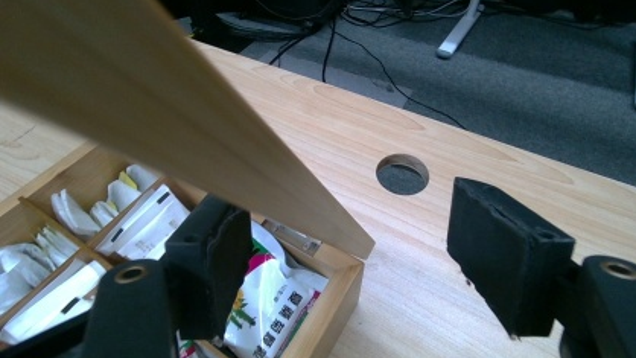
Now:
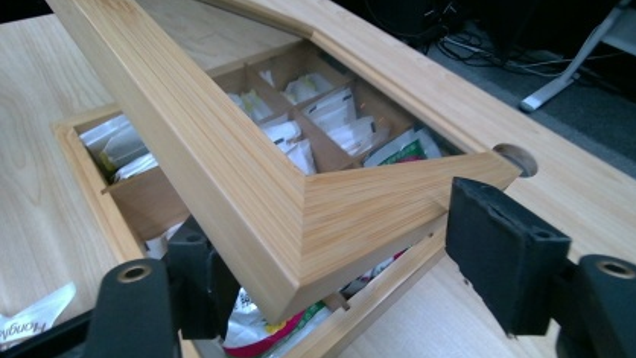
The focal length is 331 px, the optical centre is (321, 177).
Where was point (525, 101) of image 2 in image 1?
[441, 48]
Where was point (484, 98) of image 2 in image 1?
[360, 104]
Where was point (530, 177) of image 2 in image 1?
[421, 191]
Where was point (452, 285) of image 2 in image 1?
out of view
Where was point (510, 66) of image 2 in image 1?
[418, 16]
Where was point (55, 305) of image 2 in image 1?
out of view
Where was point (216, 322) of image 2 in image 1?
on the gripper
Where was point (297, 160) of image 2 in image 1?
hidden
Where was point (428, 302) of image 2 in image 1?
out of view
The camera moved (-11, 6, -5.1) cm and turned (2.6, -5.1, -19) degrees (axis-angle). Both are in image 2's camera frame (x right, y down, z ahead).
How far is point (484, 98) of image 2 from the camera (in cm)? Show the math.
In image 1: (360, 104)
Lens distortion: small
Corrected for the turn = (360, 104) rotated by (-2.6, 5.1, 19) degrees = (409, 140)
Shift in x = 409 - 484 = -75 px
Pixels from centre = 409 - 321 = 88 px
Depth = (focal length × move right - pixels from centre × move ahead) / shift = (331 × (-11) - 88 × (-5.1)) / (-75) = (-3641 - (-448.8)) / (-75) = -3192.2 / (-75) = 42.6 cm
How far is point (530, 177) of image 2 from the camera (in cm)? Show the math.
In image 1: (421, 191)
Lens distortion: small
Corrected for the turn = (421, 191) rotated by (-2.6, 5.1, 19) degrees = (441, 244)
Shift in x = 441 - 530 = -89 px
Pixels from centre = 441 - 321 = 120 px
Depth = (focal length × move right - pixels from centre × move ahead) / shift = (331 × (-11) - 120 × (-5.1)) / (-89) = (-3641 - (-612)) / (-89) = -3029 / (-89) = 34.0 cm
